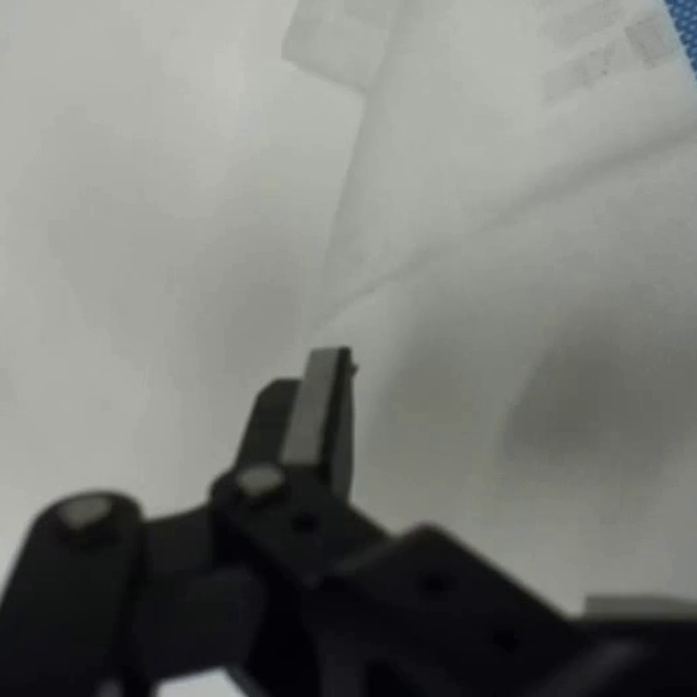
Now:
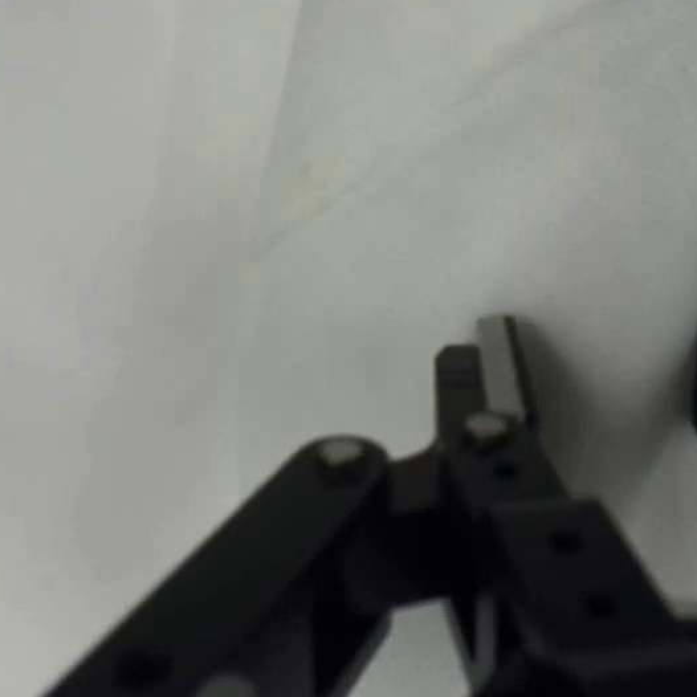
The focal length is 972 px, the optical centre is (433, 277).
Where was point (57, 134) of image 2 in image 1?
[139, 209]
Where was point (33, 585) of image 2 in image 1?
hidden
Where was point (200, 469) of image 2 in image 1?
hidden
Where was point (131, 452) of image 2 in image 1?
[194, 480]
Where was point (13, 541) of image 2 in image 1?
hidden
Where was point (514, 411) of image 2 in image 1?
on the gripper
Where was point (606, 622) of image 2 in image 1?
on the gripper
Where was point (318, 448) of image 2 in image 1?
on the gripper
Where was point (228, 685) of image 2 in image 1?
on the gripper
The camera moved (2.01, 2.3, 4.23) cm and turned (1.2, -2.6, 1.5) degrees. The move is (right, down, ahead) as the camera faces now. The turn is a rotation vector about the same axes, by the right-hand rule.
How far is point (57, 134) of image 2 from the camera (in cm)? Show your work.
Same point in image 1: (139, 209)
Lens distortion: small
Corrected for the turn = (139, 209) rotated by (-1.2, 2.6, -1.5) degrees = (185, 237)
Parallax in x = 185 - 57 = 128 px
Pixels from centre = 185 - 433 = -248 px
Depth = (focal length * move right - pixels from centre * move ahead) / parallax = (972 * 2.01 - (-248) * 4.23) / 128 = (1953.72 - (-1049.04)) / 128 = 3002.76 / 128 = 23.5 cm
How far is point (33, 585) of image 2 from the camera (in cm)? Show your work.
Same point in image 1: hidden, so can't triangulate
Depth by eye: about 25.2 cm
